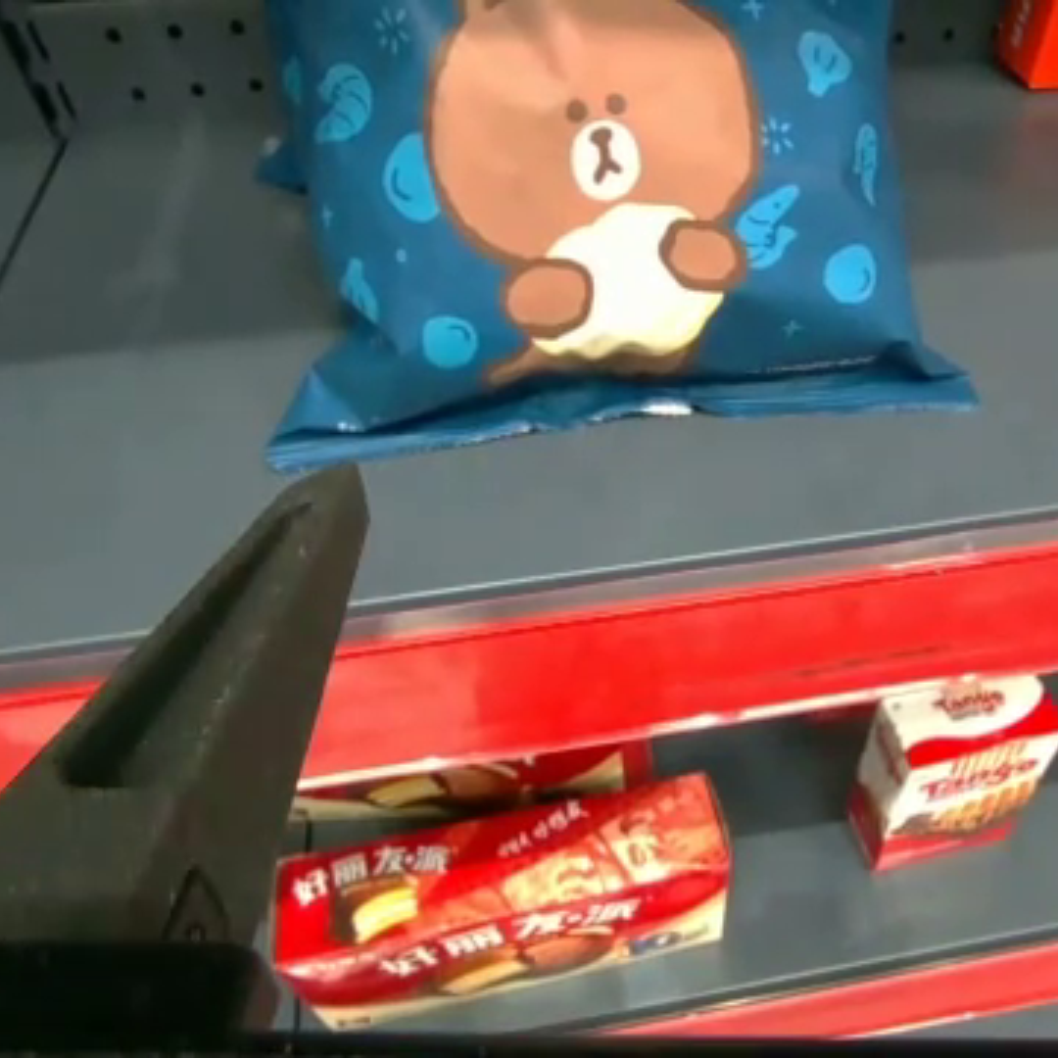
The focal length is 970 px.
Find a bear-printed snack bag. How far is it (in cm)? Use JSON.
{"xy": [603, 192], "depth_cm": 24.7}
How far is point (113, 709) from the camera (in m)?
0.081
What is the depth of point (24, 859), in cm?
6.8
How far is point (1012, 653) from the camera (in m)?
0.287
